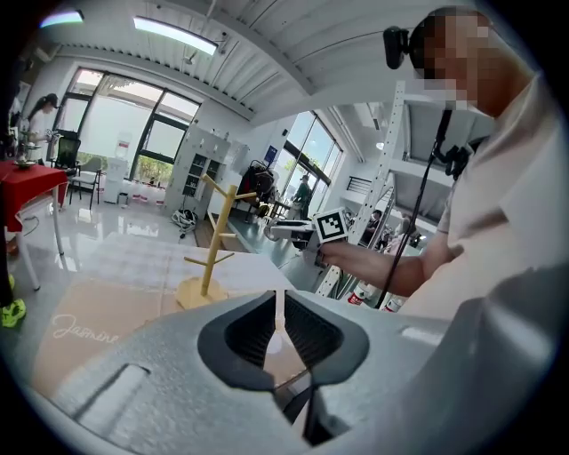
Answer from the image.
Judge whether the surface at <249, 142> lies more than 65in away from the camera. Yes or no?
yes

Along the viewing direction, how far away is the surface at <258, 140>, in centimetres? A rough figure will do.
around 311cm

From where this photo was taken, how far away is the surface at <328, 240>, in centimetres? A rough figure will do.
around 29cm

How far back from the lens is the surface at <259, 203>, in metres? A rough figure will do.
around 3.32m

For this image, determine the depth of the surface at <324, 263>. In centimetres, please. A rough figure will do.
around 34cm

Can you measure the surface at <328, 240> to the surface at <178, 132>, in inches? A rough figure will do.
around 146in

